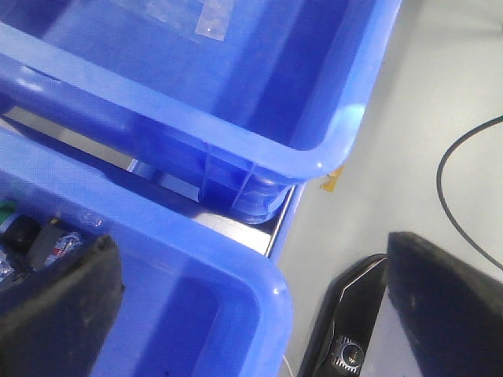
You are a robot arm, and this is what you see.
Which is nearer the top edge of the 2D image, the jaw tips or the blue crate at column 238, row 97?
The blue crate at column 238, row 97.
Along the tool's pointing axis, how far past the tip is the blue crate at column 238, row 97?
About 0.281 m.
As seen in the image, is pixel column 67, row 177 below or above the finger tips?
Above.
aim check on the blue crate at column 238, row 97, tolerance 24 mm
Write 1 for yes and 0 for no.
1
